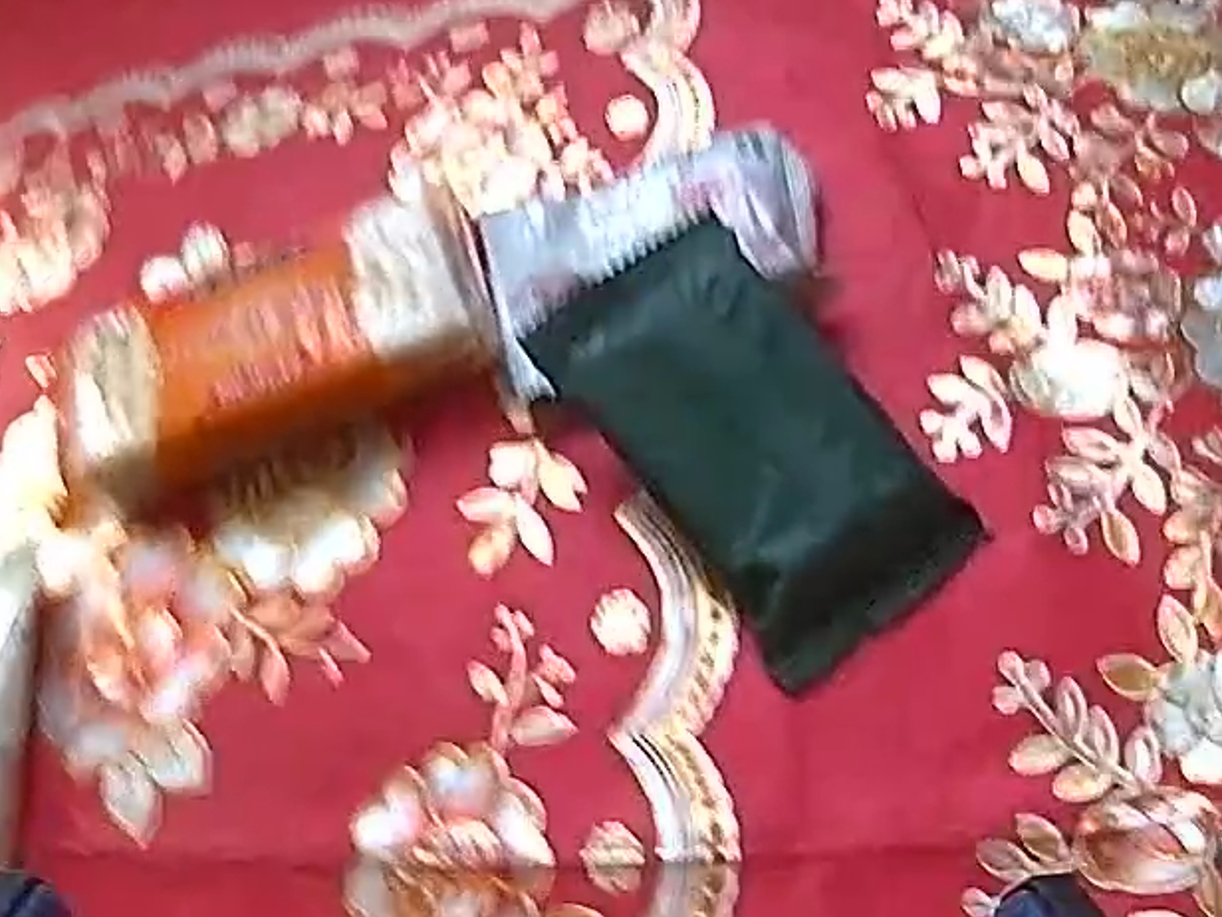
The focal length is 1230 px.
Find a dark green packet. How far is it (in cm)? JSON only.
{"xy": [814, 513], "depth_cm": 23.8}
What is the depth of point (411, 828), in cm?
24.4
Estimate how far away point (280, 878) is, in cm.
24.7
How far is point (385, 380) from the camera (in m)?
0.284
